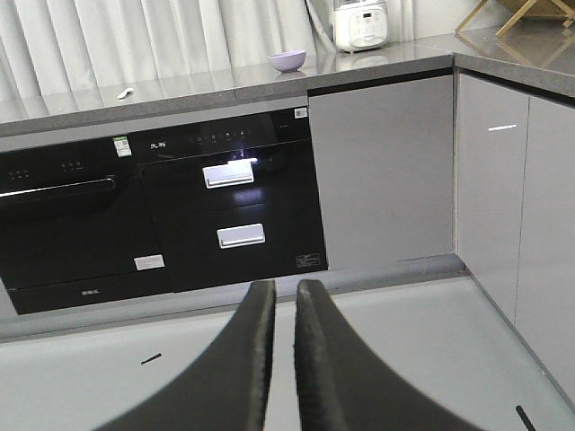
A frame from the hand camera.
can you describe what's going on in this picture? it's a view of a simple kitchen with a dark stone-look countertop running along the back and right side, over black and pale grey cabinet fronts. a few small things sit on the counter, and the floor is a plain light colour. a dark, blurry gripper sticks up from the bottom of the picture.
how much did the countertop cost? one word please unknown
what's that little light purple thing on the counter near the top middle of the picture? it's a lavender bowl.
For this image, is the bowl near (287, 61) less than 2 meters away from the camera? Yes
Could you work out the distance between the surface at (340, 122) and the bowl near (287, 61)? 0.27 meters
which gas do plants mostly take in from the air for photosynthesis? carbon dioxide
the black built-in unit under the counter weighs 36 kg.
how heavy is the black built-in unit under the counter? it weighs 36 kg.
